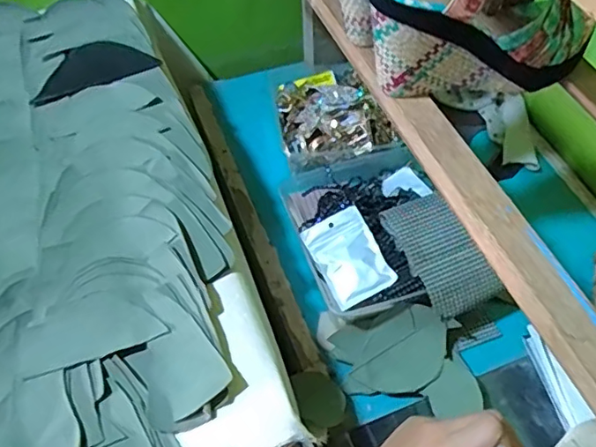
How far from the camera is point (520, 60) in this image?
17.84 inches

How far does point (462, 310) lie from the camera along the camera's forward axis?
56.6cm

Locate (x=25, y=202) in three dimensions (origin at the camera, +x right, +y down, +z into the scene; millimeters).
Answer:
(-261, -19, 573)

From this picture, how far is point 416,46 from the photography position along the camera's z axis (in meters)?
0.429

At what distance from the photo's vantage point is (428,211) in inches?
23.33

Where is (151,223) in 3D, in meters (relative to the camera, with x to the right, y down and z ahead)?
(-0.132, 0.001, 0.529)

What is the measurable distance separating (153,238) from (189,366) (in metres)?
0.130

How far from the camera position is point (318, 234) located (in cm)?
61.1

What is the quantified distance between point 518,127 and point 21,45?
665 millimetres

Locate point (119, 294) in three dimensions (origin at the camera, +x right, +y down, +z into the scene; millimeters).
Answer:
(-150, 61, 490)

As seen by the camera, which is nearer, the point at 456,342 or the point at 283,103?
the point at 456,342

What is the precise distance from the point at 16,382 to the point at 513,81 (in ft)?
1.551

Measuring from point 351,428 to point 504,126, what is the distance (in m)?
0.498

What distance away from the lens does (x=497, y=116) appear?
2.691 ft

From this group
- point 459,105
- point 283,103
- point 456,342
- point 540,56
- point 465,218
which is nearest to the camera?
point 465,218

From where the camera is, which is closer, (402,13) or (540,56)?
(402,13)

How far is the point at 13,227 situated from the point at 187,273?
0.189 m

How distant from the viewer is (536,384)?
0.565 m

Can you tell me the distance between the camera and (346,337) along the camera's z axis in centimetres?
58.0

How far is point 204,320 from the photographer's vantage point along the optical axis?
0.467 meters

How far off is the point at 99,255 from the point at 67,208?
0.074m

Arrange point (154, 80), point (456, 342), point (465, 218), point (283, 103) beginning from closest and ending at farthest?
point (465, 218)
point (456, 342)
point (154, 80)
point (283, 103)

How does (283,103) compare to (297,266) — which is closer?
(297,266)
